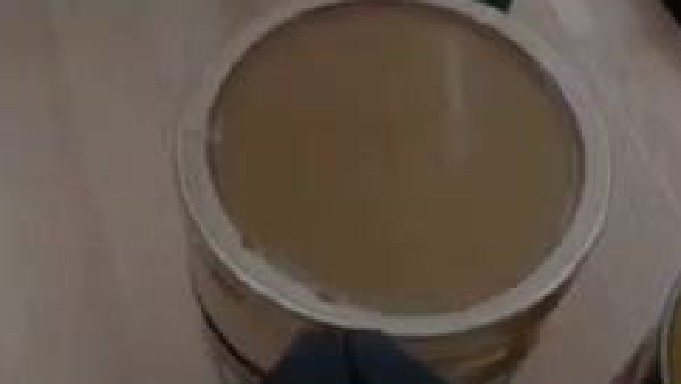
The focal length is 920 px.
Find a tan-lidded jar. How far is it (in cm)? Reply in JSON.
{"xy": [394, 151], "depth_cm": 14.5}
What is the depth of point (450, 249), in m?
0.138
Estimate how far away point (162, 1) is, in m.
0.294
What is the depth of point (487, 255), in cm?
13.4
